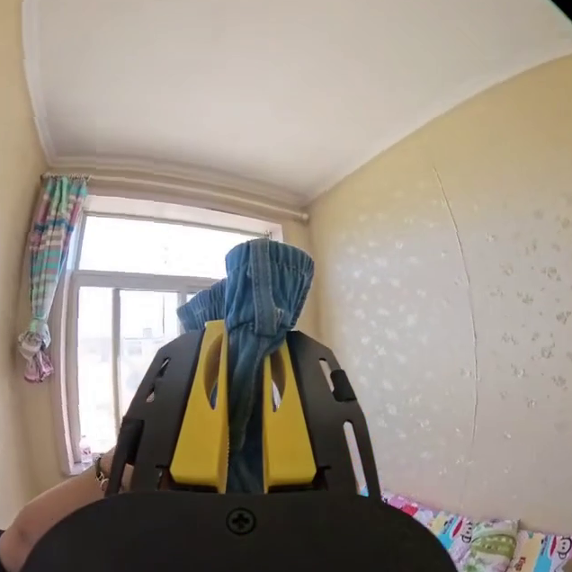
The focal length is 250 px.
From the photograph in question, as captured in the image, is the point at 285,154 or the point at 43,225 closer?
the point at 43,225

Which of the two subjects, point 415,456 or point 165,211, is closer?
point 415,456

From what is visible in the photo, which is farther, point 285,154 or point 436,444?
point 285,154

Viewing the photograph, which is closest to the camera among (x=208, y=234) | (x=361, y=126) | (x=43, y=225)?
(x=43, y=225)

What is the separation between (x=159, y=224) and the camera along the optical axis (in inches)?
80.20

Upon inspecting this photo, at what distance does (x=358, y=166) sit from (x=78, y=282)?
8.206 feet

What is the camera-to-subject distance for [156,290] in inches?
72.80

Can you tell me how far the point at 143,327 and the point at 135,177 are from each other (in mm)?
1205

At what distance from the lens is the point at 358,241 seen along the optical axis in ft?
6.895

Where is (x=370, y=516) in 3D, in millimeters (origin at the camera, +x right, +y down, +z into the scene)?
(22, 49, 40)

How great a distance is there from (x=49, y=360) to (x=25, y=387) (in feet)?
0.846

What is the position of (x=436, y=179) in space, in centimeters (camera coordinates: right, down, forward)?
(105.7, -75.9, 155.4)

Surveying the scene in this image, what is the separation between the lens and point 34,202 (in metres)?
1.178

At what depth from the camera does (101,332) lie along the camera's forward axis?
150.6cm

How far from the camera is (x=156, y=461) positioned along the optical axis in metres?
0.049

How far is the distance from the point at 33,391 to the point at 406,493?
2.694m

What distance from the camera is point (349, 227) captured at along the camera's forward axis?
2.192 metres

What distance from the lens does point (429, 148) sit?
1.582 meters

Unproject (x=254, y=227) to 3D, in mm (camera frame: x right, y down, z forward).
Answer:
(-303, -577, 2467)

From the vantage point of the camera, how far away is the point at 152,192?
177.8 centimetres

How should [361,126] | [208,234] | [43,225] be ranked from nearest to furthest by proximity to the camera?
[43,225]
[361,126]
[208,234]

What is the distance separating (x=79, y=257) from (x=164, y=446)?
2171mm

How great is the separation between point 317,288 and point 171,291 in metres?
1.337
